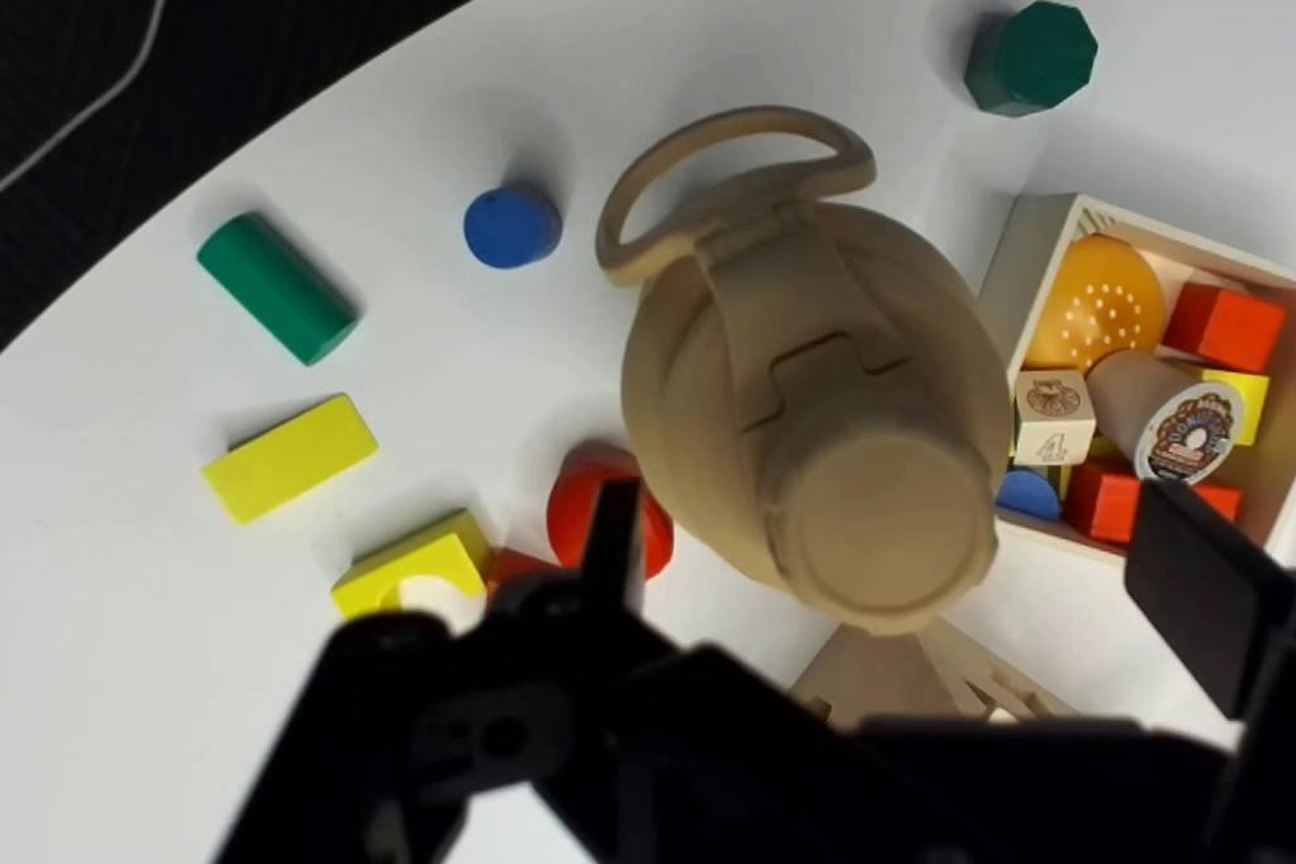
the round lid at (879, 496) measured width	3.8 cm
